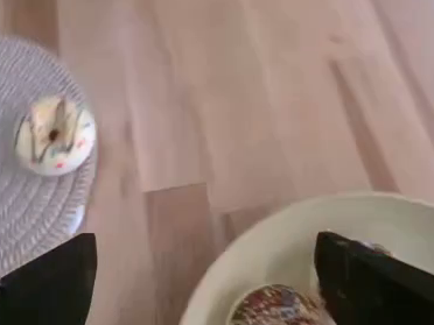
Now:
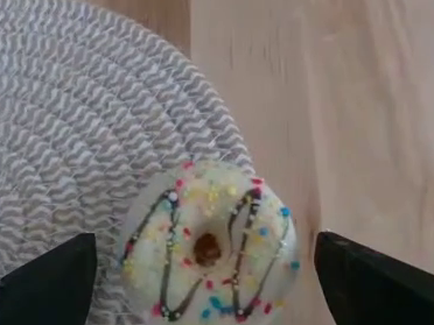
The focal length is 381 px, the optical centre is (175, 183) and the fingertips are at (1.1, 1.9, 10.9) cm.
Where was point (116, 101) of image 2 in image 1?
[13, 82]
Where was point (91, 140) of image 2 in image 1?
[3, 103]
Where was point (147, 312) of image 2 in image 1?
[32, 164]
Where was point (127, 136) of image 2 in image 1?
[21, 97]
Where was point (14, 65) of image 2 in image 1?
out of view
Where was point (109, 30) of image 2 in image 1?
[9, 49]
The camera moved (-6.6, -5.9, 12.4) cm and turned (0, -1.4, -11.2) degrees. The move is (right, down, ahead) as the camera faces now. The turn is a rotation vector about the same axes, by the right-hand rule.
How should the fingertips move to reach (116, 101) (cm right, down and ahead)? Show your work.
Match in image 1: (13, 82)
Lens distortion: small
With the camera's turn undone = (13, 82) rotated by (0, 1.4, 11.2) degrees = (46, 55)
Parallax in x = 46 - 116 = -70 px
Pixels from centre = 46 - 175 = -129 px
Depth = (focal length * move right - pixels from centre * move ahead) / parallax = (381 * (-6.6) - (-129) * 12.4) / (-70) = (-2514.6 - (-1599.6)) / (-70) = -915 / (-70) = 13.1 cm
Right of the camera = (x - centre x) * depth / focal length = (116 - 175) * 13.1 / 381 = -2.0 cm
Down from the camera = (y - centre y) * depth / focal length = (101 - 183) * 13.1 / 381 = -2.8 cm
Offset = (right, down, depth) - fingertips = (-2.0, -2.8, 13.1) - (1.1, 1.9, 10.9) = (-3.1, -4.7, 2.2) cm
Between the fingers? no
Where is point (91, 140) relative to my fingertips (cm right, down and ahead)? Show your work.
Match in image 1: (3, 103)
Lens distortion: small
With the camera's turn undone = (3, 103) rotated by (0, 1.4, 11.2) degrees = (33, 73)
Parallax in y = 73 - 140 = -67 px
Pixels from centre = 73 - 183 = -110 px
Depth = (focal length * move down - pixels from centre * move ahead) / parallax = (381 * (-5.9) - (-110) * 12.4) / (-67) = (-2247.9 - (-1364)) / (-67) = -883.9 / (-67) = 13.2 cm
Right of the camera = (x - centre x) * depth / focal length = (91 - 175) * 13.2 / 381 = -2.9 cm
Down from the camera = (y - centre y) * depth / focal length = (140 - 183) * 13.2 / 381 = -1.5 cm
Offset = (right, down, depth) - fingertips = (-2.9, -1.5, 13.2) - (1.1, 1.9, 10.9) = (-4.0, -3.4, 2.3) cm
Between the fingers? no
